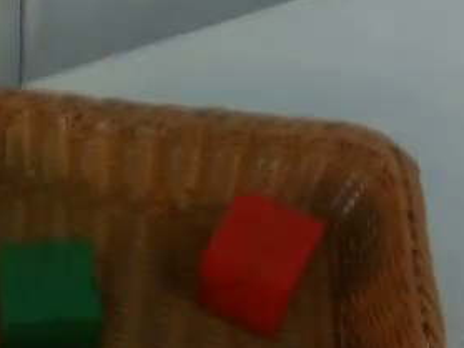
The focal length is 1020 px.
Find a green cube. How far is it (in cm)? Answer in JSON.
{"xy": [50, 315], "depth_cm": 49.0}
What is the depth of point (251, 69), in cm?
69.7
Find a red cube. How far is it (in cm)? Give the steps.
Location: (253, 260)
Edges: (229, 317), (280, 204)
Apparent span = √((280 - 229)² + (317 - 204)²) = 124 px
Real span ≈ 6.6 cm
Depth = focal length · real span / apparent span = 1020 · 6.6 / 124 = 54.3 cm
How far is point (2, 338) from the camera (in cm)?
49.7
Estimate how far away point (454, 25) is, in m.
0.74
